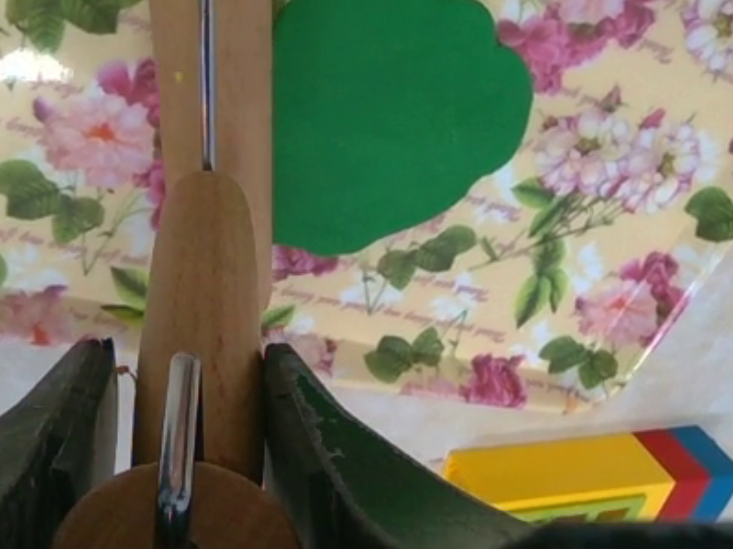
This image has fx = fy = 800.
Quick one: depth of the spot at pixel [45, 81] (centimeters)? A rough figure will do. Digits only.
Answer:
21
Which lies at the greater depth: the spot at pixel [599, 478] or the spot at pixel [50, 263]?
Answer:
spot at pixel [599, 478]
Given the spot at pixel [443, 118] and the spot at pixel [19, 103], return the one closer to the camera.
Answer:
spot at pixel [19, 103]
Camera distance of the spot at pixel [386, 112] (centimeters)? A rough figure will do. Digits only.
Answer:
25
